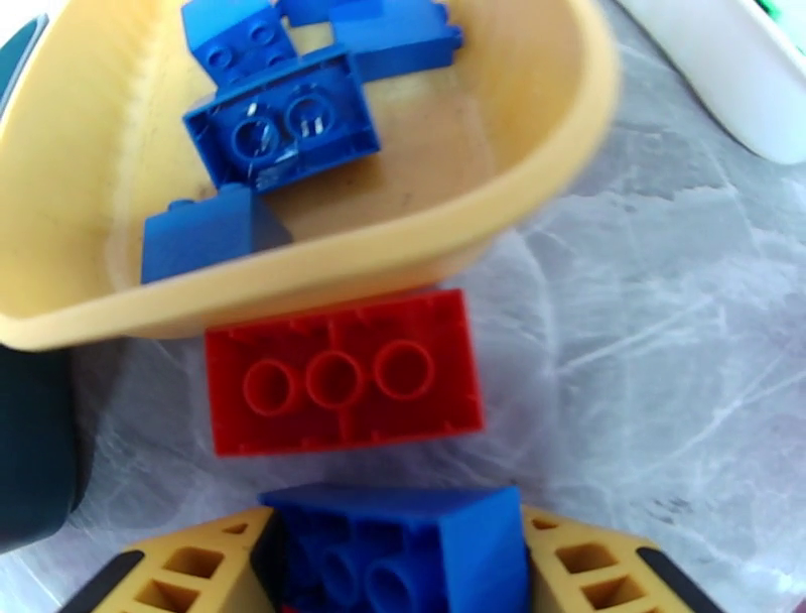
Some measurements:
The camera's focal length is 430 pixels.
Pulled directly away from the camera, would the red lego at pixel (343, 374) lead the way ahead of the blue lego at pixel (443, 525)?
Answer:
Yes.
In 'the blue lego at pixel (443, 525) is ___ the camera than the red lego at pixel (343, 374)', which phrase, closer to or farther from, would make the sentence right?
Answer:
Closer to.
